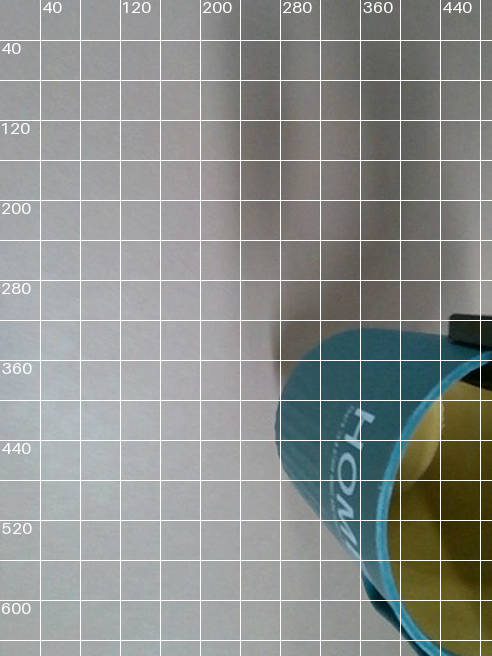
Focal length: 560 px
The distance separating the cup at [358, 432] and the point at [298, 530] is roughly 173mm.
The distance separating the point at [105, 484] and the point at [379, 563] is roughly 177mm.
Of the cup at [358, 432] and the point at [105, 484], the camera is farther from the point at [105, 484].
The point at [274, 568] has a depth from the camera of 295mm.
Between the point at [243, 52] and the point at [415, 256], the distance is 130mm.
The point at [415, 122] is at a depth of 270mm.
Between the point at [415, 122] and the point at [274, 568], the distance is 241mm.
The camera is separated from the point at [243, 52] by 252mm.
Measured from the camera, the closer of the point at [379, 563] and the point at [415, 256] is the point at [379, 563].
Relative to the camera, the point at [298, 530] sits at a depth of 294mm.
